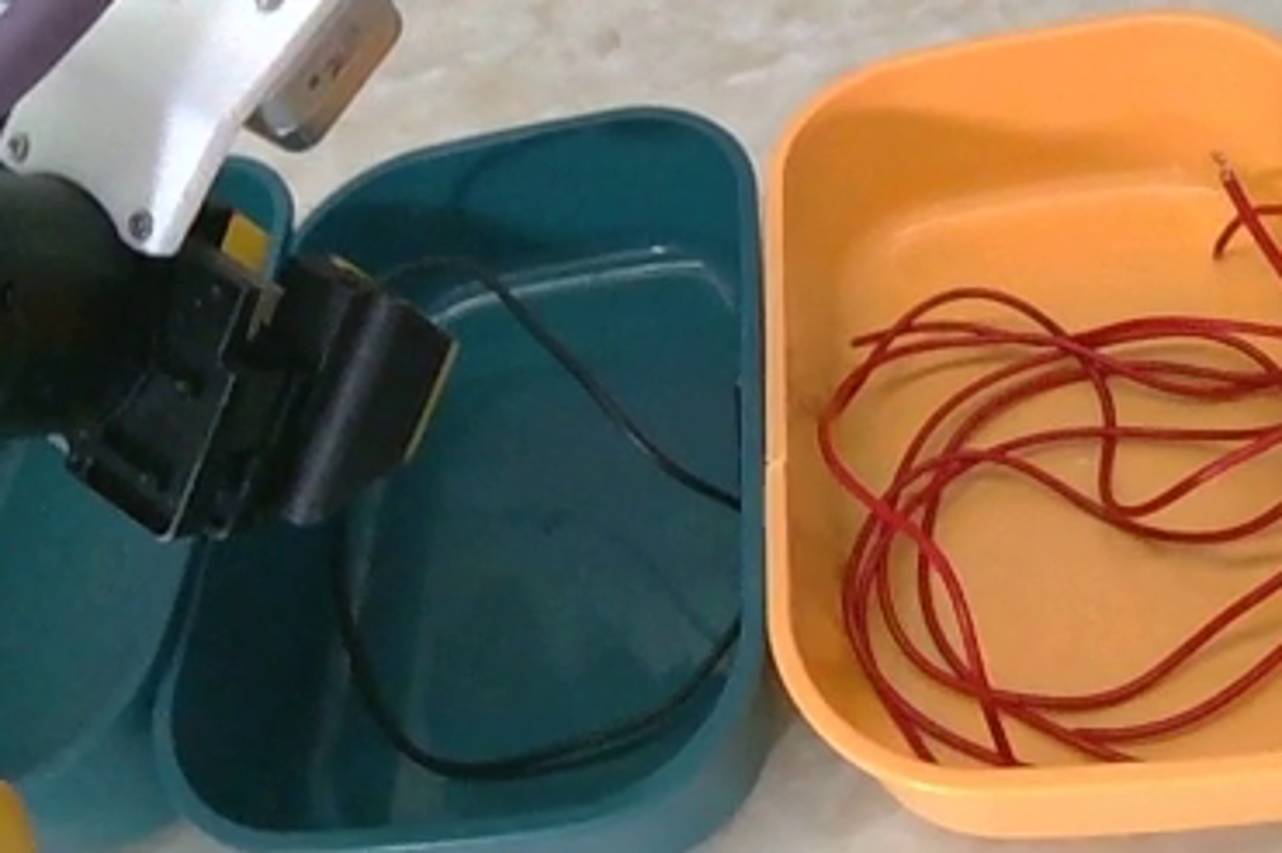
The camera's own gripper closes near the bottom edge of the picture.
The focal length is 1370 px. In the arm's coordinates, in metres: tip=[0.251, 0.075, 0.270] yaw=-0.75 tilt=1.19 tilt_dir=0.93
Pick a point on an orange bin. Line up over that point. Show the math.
Orange bin: pixel (1034, 164)
Spot straight below the gripper: below the image
Error right in the image ≈ 0.050 m
Error up in the image ≈ 0.312 m
Image right, in the arm's axes = (cos(yaw), sin(yaw)) = (cos(-0.75), sin(-0.75)) = (0.732, -0.682)
Image up, in the arm's axes = (-sin(yaw), cos(yaw)) = (0.682, 0.732)
Move = error right · image right + error up · image up = 0.050 · (0.732, -0.682) + 0.312 · (0.682, 0.732) = (0.249, 0.194) m
Target = tip + move = (0.251, 0.075) + (0.249, 0.194) = (0.500, 0.269) m
Length of the move = √(0.249² + 0.194²) = 0.316 m
Lined up to begin with (within 0.02 m)? 0.316 ≥ 0.02, so no
